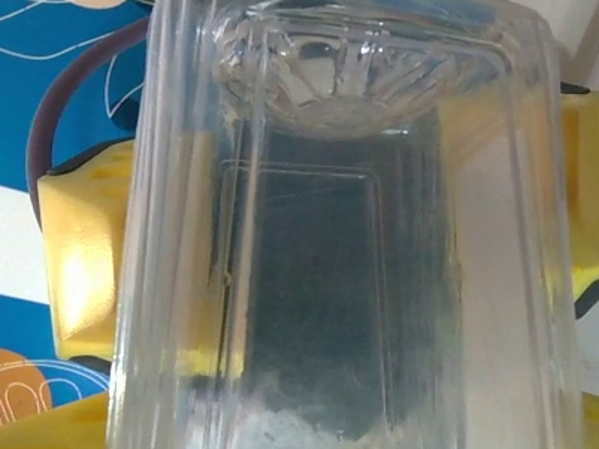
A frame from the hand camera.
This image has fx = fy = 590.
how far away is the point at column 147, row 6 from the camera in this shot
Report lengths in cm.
61 centimetres
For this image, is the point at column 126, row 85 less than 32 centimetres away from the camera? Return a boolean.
false
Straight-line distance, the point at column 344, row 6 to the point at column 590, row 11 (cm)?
79 centimetres
